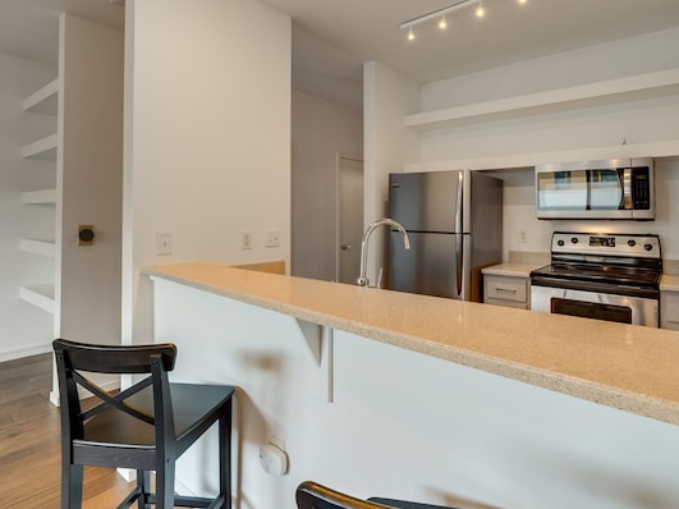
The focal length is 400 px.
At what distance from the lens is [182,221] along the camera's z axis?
7.25 ft

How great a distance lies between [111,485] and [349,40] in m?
3.15

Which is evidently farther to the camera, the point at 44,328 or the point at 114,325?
the point at 44,328

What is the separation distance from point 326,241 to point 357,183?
2.99 feet

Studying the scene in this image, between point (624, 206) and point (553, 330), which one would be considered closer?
point (553, 330)

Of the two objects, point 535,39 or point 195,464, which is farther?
point 535,39

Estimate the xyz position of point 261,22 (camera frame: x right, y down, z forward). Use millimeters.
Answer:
(-482, -1451, 2542)

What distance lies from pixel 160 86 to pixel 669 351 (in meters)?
2.30

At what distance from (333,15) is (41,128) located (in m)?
3.01

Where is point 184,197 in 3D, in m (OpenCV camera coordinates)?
(-0.83, -0.31, 2.21)

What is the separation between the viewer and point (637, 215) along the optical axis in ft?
8.53

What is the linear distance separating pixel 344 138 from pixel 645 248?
3.24 metres

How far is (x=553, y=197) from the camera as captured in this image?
9.65 ft

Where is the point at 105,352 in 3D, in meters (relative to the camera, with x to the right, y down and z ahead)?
(-0.67, 0.28, 1.20)

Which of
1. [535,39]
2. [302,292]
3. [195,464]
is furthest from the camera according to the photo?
[535,39]

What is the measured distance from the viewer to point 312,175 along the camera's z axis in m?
4.41

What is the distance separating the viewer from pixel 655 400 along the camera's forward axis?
0.57 m

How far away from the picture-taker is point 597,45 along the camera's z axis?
299 cm

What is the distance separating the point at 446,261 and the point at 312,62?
205 centimetres

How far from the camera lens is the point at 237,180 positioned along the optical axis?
2.44m

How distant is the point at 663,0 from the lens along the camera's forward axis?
2.36m

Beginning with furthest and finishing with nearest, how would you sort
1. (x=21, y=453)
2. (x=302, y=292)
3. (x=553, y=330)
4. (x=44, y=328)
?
(x=44, y=328) > (x=21, y=453) > (x=302, y=292) > (x=553, y=330)

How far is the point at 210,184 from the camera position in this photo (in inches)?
91.2
